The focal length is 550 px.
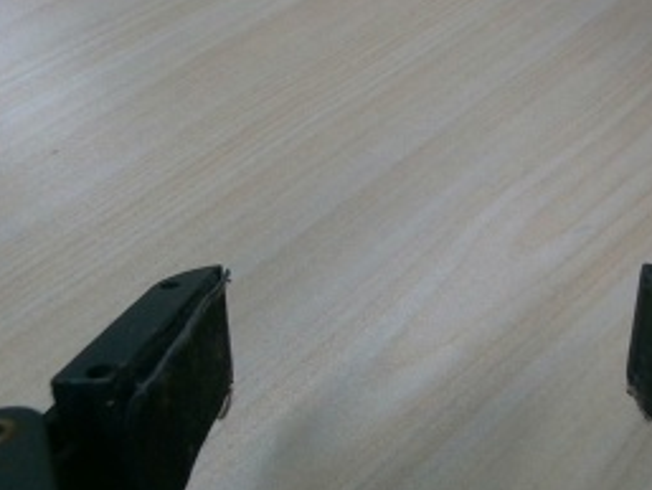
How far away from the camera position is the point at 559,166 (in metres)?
0.15

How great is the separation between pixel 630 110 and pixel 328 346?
0.393ft

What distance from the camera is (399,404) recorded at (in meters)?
0.12

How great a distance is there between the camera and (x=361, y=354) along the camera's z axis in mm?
131

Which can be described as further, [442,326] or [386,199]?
[386,199]

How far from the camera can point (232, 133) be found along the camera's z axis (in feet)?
0.57

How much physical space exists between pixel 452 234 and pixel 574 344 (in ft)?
0.14

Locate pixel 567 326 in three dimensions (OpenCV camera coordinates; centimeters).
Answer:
(5.9, 2.0, 12.9)

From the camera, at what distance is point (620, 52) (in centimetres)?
17.7

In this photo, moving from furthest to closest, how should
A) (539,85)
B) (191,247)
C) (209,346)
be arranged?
(539,85)
(191,247)
(209,346)

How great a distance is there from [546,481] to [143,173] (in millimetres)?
134

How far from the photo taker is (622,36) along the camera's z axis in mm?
181

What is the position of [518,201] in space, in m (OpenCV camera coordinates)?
(0.054, -0.012, 0.149)

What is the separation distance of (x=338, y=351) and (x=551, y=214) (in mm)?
69

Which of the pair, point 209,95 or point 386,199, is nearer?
point 386,199

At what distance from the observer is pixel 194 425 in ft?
0.27

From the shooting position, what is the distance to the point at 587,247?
5.49 inches

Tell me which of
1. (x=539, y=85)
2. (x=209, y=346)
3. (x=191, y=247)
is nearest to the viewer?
(x=209, y=346)

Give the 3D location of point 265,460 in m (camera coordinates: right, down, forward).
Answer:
(-0.013, 0.047, 0.120)

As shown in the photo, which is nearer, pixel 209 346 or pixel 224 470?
pixel 209 346

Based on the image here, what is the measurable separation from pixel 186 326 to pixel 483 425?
0.07 meters

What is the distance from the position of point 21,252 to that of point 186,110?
0.205 feet

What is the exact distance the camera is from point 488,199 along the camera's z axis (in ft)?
0.49
